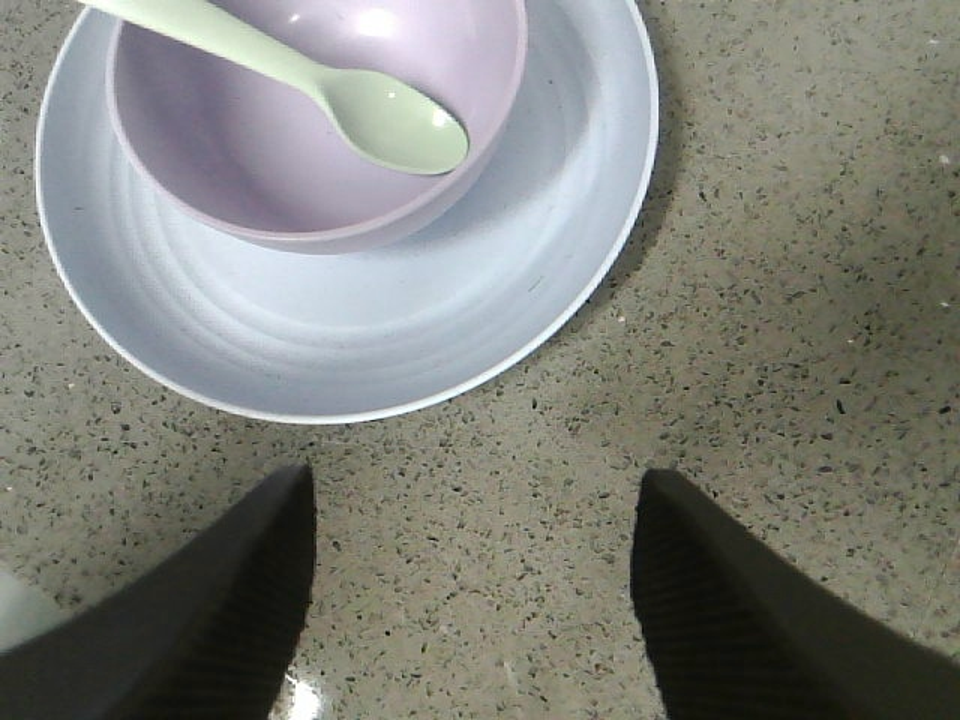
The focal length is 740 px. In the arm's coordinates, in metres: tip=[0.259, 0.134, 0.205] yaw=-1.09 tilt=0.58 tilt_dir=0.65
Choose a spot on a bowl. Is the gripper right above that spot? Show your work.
Bowl: pixel (231, 143)
Where the gripper would land: (513, 501)
Offset right in the image ≈ -0.103 m
Offset up in the image ≈ 0.126 m
Image right, in the arm's axes = (cos(yaw), sin(yaw)) = (cos(-1.09), sin(-1.09)) = (0.462, -0.887)
Image up, in the arm's axes = (-sin(yaw), cos(yaw)) = (0.887, 0.462)
Move = offset right · image right + offset up · image up = -0.103 · (0.462, -0.887) + 0.126 · (0.887, 0.462) = (0.064, 0.150) m
Goal = tip + move = (0.259, 0.134) + (0.064, 0.150) = (0.323, 0.284) m
Length of the move = √(0.064² + 0.150²) = 0.163 m
Lined up (within 0.02 m)? 0.163 ≥ 0.02, so no
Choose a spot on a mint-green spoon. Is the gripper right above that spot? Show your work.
Mint-green spoon: pixel (387, 120)
Where the gripper would land: (513, 501)
Offset right in the image ≈ -0.045 m
Offset up in the image ≈ 0.134 m
Image right, in the arm's axes = (cos(yaw), sin(yaw)) = (cos(-1.09), sin(-1.09)) = (0.462, -0.887)
Image up, in the arm's axes = (-sin(yaw), cos(yaw)) = (0.887, 0.462)
Move = offset right · image right + offset up · image up = -0.045 · (0.462, -0.887) + 0.134 · (0.887, 0.462) = (0.098, 0.102) m
Goal = tip + move = (0.259, 0.134) + (0.098, 0.102) = (0.357, 0.236) m
Length of the move = √(0.098² + 0.102²) = 0.141 m
Lined up (within 0.02 m)? 0.141 ≥ 0.02, so no
